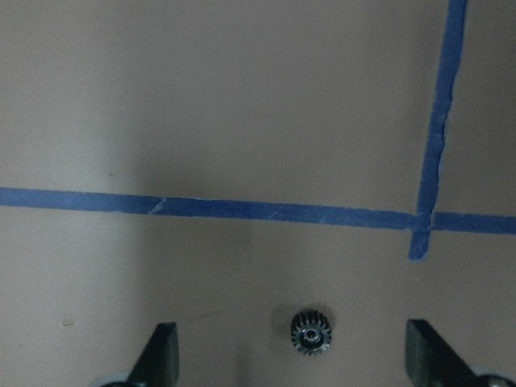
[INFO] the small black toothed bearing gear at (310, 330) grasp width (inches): 0.9
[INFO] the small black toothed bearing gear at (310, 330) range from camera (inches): 8.3
